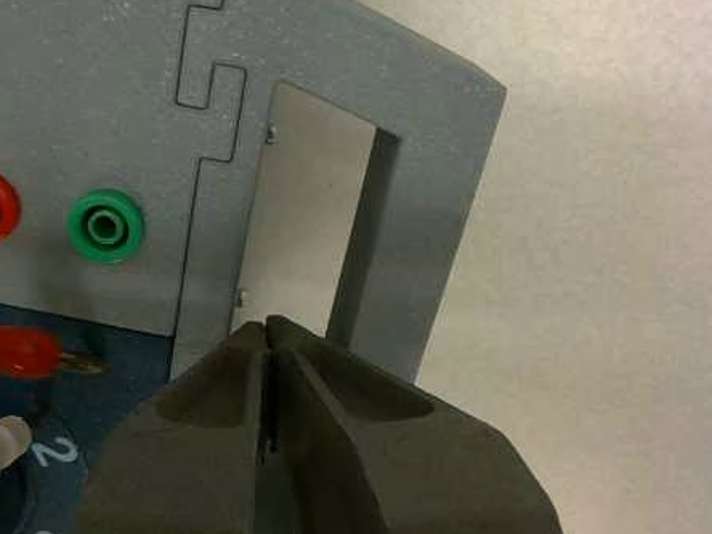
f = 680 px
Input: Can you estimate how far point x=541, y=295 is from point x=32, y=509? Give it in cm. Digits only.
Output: 14.8
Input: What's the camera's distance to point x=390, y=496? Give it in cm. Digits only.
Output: 7.6
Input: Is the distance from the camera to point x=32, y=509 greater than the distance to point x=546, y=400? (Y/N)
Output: N
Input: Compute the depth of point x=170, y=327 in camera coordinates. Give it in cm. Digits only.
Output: 12.9
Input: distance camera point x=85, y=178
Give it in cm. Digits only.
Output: 11.5
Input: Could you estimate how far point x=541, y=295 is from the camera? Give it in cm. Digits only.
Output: 21.2
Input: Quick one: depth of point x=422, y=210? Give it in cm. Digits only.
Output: 12.3
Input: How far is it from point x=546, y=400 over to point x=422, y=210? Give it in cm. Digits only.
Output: 12.1
